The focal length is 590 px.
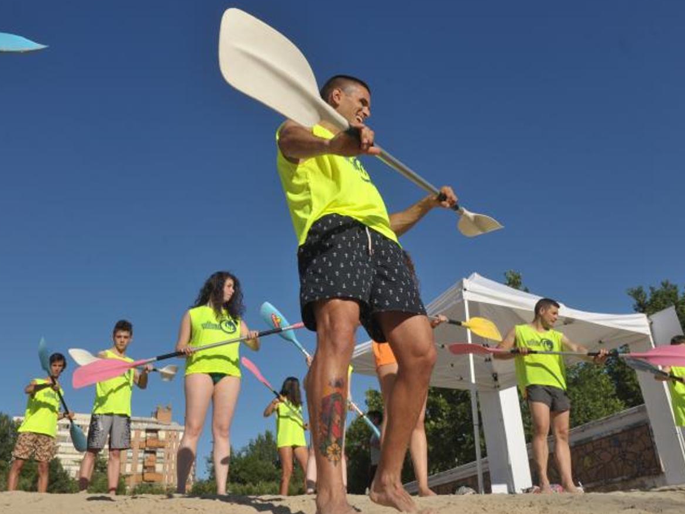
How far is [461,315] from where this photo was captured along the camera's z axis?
8792 mm

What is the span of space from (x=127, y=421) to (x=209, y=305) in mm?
1792

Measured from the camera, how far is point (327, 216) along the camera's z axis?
235 cm

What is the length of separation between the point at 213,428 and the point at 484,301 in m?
5.20

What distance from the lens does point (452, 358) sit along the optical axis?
34.2 feet

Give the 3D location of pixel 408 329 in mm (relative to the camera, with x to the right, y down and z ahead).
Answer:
(257, 283, 2311)

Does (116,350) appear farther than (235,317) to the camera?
Yes

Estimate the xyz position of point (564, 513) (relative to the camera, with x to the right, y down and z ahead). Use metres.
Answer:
(0.91, 1.05, 2.39)

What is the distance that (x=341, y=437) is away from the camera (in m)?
2.00

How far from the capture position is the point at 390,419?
7.73ft

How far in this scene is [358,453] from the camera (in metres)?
28.7

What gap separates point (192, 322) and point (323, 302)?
2802mm

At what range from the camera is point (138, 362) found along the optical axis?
4.67m

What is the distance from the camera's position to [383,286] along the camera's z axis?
7.62 ft

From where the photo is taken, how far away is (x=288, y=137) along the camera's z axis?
7.53 ft

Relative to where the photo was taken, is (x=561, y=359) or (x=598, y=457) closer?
(x=561, y=359)

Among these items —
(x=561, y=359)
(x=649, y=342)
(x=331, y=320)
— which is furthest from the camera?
(x=649, y=342)

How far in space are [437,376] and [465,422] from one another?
1348 centimetres

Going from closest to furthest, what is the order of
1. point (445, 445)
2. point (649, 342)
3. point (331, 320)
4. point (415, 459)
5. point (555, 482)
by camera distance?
point (331, 320), point (415, 459), point (649, 342), point (555, 482), point (445, 445)

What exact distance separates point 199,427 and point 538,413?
2758 millimetres

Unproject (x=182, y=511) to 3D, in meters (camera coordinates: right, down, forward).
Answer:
(-0.67, 1.07, 2.50)

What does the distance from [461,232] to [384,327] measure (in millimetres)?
1443

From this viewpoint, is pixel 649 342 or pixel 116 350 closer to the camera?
pixel 116 350
